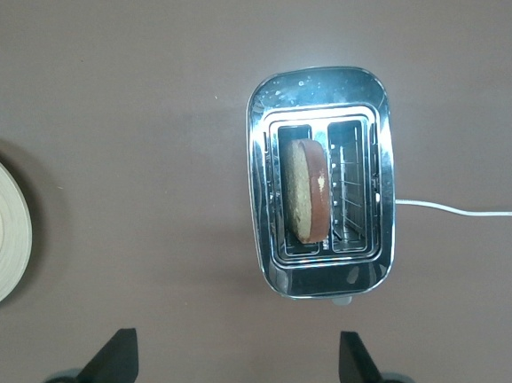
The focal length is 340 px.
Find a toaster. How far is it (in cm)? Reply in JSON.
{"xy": [320, 106], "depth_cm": 35.3}
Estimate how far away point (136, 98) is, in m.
0.534
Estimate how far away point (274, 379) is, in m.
0.598
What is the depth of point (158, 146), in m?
0.543
